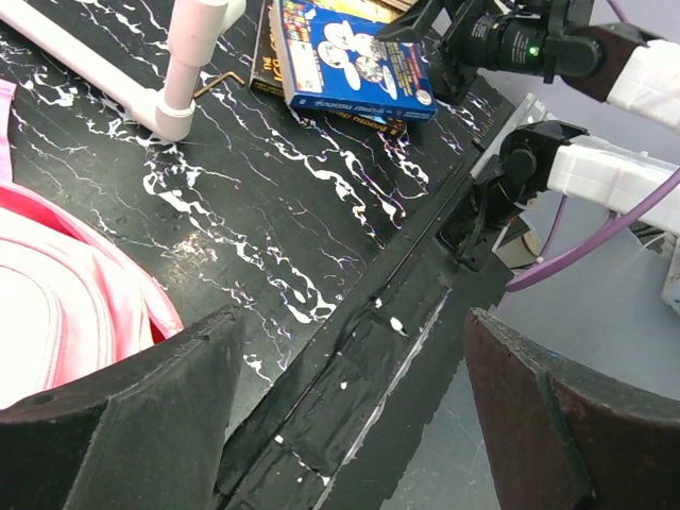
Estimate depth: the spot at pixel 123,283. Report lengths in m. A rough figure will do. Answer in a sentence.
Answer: From the viewpoint of this photo, the spot at pixel 123,283 is 0.33 m away.
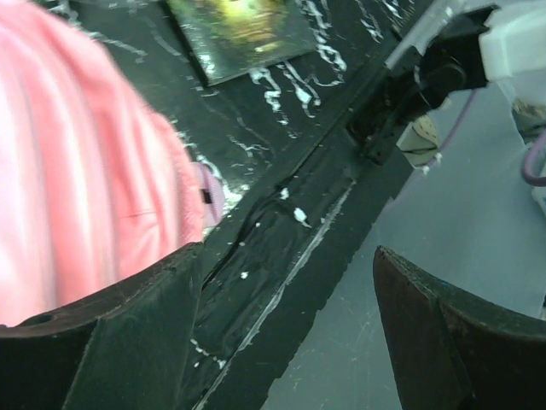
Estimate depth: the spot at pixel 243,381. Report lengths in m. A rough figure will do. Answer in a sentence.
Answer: From the viewpoint of this photo, the spot at pixel 243,381 is 0.34 m away.
